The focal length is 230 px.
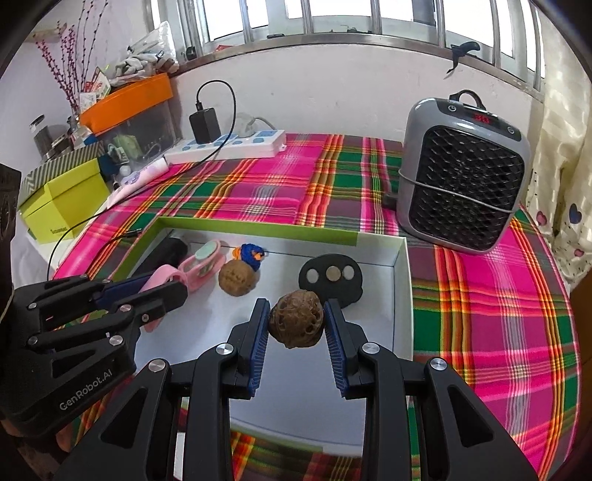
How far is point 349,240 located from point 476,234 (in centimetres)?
11.7

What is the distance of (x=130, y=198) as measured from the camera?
33.2cm

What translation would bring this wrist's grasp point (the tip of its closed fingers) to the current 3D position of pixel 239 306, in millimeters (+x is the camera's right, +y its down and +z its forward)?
(-45, 9, 42)

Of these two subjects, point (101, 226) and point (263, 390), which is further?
point (101, 226)

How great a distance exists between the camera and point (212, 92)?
44.3cm

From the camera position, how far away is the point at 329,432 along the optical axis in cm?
10.3

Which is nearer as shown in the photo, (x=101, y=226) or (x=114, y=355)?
(x=114, y=355)

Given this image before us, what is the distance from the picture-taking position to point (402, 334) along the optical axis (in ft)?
0.40

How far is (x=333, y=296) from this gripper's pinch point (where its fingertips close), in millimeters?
35

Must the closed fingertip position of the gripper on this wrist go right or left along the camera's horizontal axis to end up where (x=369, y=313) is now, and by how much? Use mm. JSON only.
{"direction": "right", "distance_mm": 53}

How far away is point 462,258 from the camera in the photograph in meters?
0.17

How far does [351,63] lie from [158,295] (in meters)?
0.49

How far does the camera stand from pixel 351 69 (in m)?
0.34

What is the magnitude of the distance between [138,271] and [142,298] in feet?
0.27

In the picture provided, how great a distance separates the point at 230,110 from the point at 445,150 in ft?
1.69

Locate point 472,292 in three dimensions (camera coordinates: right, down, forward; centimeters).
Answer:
(15.4, 3.8, 15.1)

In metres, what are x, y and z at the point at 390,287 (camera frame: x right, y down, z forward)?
(0.075, 0.031, 0.167)

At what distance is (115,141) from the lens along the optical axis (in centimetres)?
38.4

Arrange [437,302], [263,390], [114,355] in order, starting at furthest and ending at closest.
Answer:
[437,302], [263,390], [114,355]

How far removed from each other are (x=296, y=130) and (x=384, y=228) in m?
0.37

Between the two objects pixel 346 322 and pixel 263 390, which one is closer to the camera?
pixel 346 322

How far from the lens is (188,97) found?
46.1cm

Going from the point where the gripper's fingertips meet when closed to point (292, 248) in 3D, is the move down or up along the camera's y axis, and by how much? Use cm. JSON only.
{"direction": "up", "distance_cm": 3.6}

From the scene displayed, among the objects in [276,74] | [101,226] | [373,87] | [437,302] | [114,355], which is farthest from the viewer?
[276,74]

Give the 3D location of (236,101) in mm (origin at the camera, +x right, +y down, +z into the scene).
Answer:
(-140, -352, 454)

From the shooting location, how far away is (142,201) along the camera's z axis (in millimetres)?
316

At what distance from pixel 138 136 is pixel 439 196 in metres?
0.59
